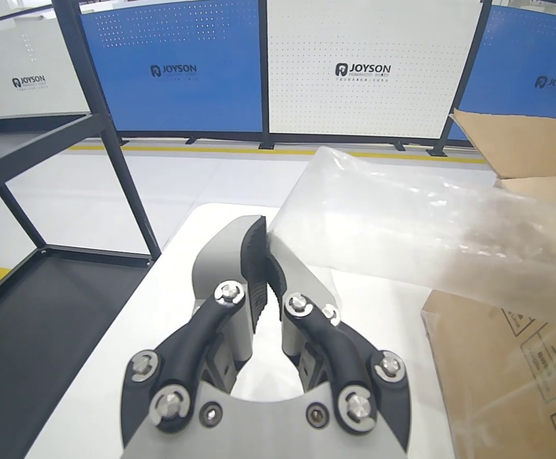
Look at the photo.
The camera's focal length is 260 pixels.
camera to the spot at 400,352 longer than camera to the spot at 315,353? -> Yes
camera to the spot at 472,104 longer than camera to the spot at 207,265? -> Yes
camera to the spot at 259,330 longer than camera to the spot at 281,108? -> No
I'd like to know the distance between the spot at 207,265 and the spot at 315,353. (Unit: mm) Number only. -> 52
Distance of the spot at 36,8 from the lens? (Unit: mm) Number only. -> 1849
